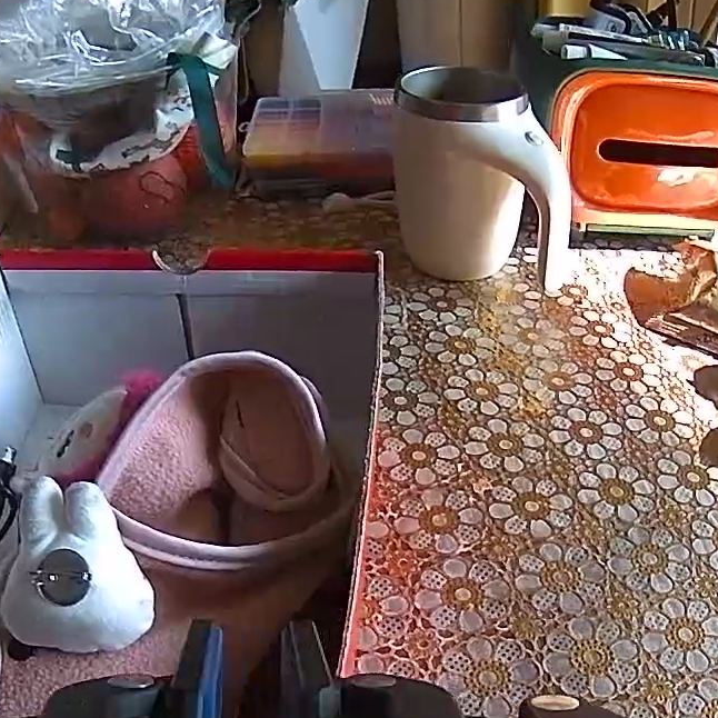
> If the white bunny were in the middle of the frame, which direction, left or right, would the camera turn to put the cream mug there instead?
right
> After trading the spots of the white bunny and the cream mug, which way would the cream mug have moved in the picture, left or right?
left
> Which of the cream mug or the white bunny would a ball rolled straight from the camera at constant speed hit first, if aimed at each in turn?
the white bunny
> If a slot were just wide enough for the white bunny to pass through, could the cream mug pass through it too?
no
> Holding which one near the lens would still let the robot see more of the scene, the white bunny or the cream mug?
the white bunny
> Sorting items by how far they are from the camera, farthest first, does the cream mug come after the white bunny?
no
